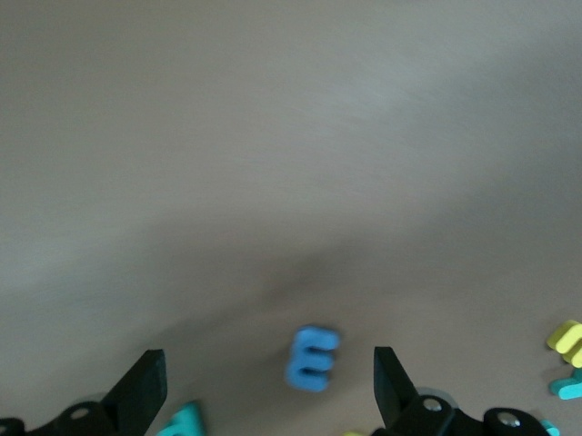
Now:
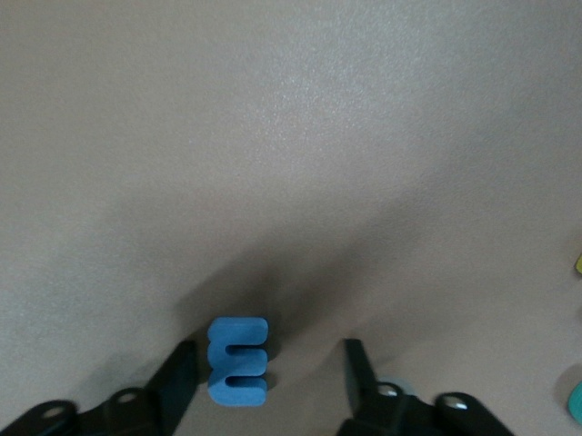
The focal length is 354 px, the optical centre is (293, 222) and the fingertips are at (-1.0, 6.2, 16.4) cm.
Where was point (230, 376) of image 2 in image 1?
[303, 368]
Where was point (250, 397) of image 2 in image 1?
[313, 384]
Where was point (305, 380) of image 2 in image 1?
[356, 378]
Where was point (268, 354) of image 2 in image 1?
[334, 357]
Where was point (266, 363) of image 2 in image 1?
[332, 363]
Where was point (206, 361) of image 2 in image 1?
[287, 355]
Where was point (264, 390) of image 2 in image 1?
[325, 380]
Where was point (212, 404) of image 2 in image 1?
[283, 385]
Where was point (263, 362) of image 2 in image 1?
[329, 362]
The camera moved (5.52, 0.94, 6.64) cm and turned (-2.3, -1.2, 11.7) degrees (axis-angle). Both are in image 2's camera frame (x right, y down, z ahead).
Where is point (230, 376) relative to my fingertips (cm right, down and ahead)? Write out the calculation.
In image 1: (303, 368)
Lens distortion: small
With the camera's turn undone = (303, 368) rotated by (2.3, 1.2, -11.7) degrees = (338, 346)
Shift in x = 338 − 230 = 108 px
Pixels from centre = 338 − 293 = 45 px
Depth = (focal length × move right − pixels from centre × move ahead) / shift = (354 × 5.52 − 45 × 6.64) / 108 = (1954.08 − 298.8) / 108 = 1655.28 / 108 = 15.3 cm
Right of the camera = (x − centre x) × depth / focal length = (230 − 293) × 15.3 / 354 = -2.7 cm
Down from the camera = (y − centre y) × depth / focal length = (376 − 222) × 15.3 / 354 = 6.7 cm
Offset = (right, down, depth) − fingertips = (-2.7, 6.7, 15.3) − (-1.0, 6.2, 16.4) = (-1.7, 0.5, -1.1) cm
If I closed now, would that point be between the fingertips? yes
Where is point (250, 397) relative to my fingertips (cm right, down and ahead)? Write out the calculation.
In image 1: (313, 384)
Lens distortion: small
With the camera's turn undone = (313, 384) rotated by (2.3, 1.2, -11.7) degrees = (351, 360)
Shift in x = 351 − 250 = 101 px
Pixels from centre = 351 − 293 = 58 px
Depth = (focal length × move right − pixels from centre × move ahead) / shift = (354 × 5.52 − 58 × 6.64) / 101 = (1954.08 − 385.12) / 101 = 1568.96 / 101 = 15.5 cm
Right of the camera = (x − centre x) × depth / focal length = (250 − 293) × 15.5 / 354 = -1.9 cm
Down from the camera = (y − centre y) × depth / focal length = (397 − 222) × 15.5 / 354 = 7.7 cm
Offset = (right, down, depth) − fingertips = (-1.9, 7.7, 15.5) − (-1.0, 6.2, 16.4) = (-0.9, 1.5, -0.9) cm
If I closed now, would that point be between the fingertips? maybe
